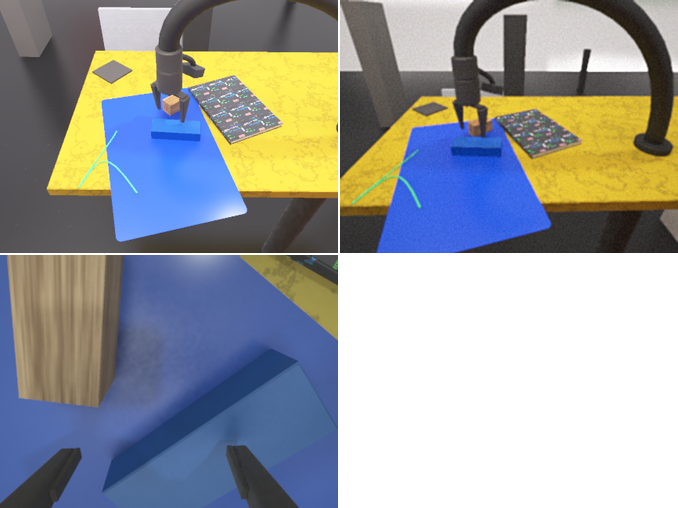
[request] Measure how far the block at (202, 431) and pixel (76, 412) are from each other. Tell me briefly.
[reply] Pixel (76, 412) lies at a distance from the block at (202, 431) of about 0.08 m.
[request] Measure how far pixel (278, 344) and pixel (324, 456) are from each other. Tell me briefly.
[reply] Pixel (324, 456) lies at a distance from pixel (278, 344) of about 0.09 m.
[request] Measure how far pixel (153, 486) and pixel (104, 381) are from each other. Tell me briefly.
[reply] Pixel (104, 381) lies at a distance from pixel (153, 486) of about 0.07 m.
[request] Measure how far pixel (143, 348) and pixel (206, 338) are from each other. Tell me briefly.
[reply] Pixel (206, 338) lies at a distance from pixel (143, 348) of about 0.04 m.
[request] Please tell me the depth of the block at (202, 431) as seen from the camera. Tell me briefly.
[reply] The block at (202, 431) appears at a camera distance of 0.12 m.
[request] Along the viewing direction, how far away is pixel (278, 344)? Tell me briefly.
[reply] The camera is separated from pixel (278, 344) by 0.13 m.
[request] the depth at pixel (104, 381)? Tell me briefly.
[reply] Pixel (104, 381) lies at roughly 0.11 m from the camera.
